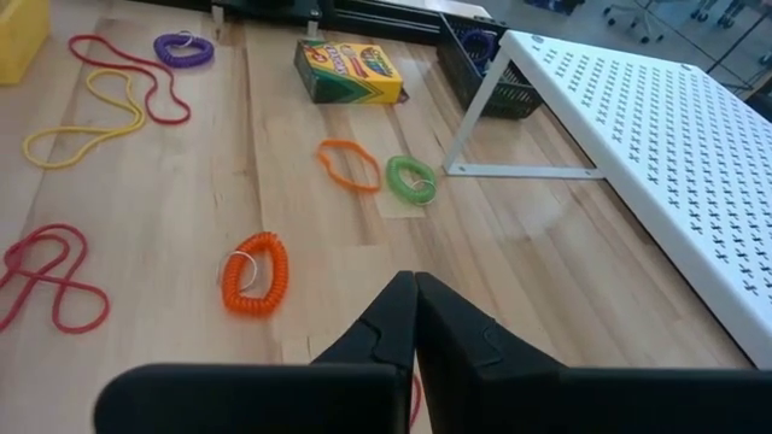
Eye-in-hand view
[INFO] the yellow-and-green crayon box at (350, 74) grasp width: 102 millimeters
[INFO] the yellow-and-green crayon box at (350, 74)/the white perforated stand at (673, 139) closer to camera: The white perforated stand
